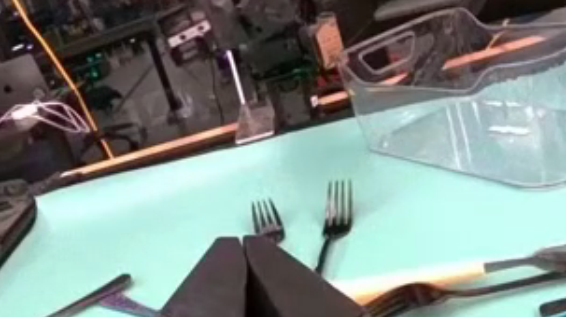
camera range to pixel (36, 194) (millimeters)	814
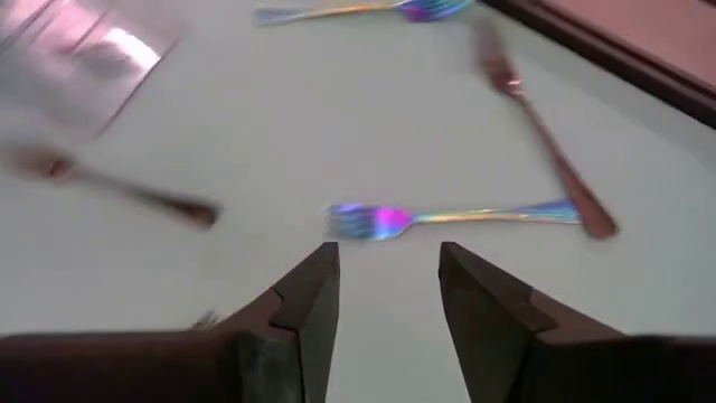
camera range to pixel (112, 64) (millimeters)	349
